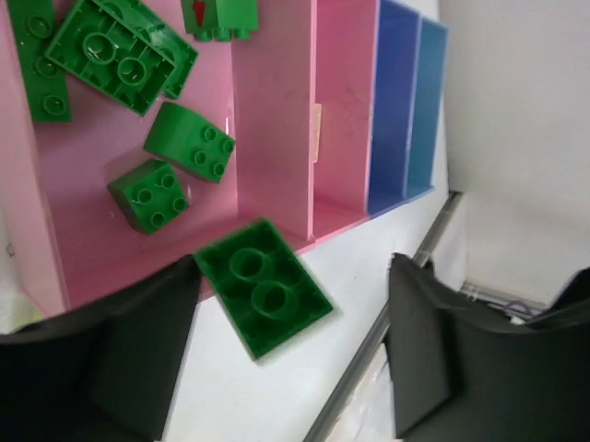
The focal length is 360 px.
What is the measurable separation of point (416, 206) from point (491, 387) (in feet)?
1.772

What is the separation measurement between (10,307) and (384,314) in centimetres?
48.2

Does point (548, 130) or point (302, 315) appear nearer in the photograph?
point (302, 315)

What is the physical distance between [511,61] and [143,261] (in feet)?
1.994

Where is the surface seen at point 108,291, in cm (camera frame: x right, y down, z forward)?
(-9.2, 3.3, 17.8)

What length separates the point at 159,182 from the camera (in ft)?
0.670

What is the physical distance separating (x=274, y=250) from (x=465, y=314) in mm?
76

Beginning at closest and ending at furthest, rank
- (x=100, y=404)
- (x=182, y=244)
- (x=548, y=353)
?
(x=548, y=353), (x=100, y=404), (x=182, y=244)

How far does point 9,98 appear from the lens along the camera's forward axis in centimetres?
11.5

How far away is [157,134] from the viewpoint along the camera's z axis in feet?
0.691

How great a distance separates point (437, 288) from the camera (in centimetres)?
10.9

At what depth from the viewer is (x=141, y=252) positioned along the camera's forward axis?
0.735 feet

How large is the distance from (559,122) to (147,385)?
690mm

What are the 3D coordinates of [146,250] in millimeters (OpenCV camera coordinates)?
(-93, 17, 226)

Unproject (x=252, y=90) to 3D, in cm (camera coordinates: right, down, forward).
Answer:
(-2.9, -9.0, 24.4)

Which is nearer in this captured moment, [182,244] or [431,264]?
[182,244]

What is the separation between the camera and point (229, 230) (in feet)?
0.860

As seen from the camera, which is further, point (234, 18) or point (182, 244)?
point (182, 244)

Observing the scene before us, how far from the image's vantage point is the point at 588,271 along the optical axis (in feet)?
0.743

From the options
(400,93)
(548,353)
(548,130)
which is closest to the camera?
(548,353)

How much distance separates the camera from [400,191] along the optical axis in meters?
0.350

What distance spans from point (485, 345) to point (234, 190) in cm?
23.0

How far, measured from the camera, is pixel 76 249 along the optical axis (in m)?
0.196
